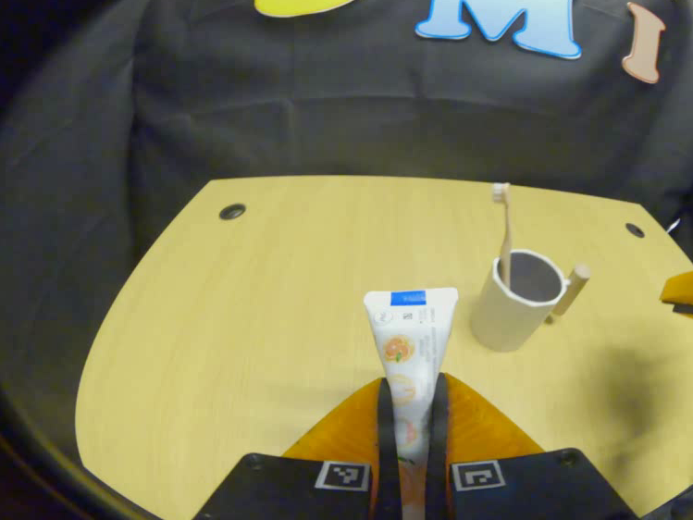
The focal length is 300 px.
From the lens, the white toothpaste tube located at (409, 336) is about 12.2 cm away.
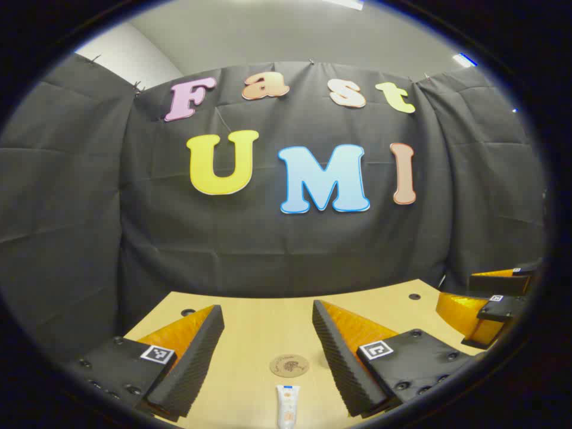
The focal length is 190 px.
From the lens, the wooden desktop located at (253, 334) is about 44.0 cm away.
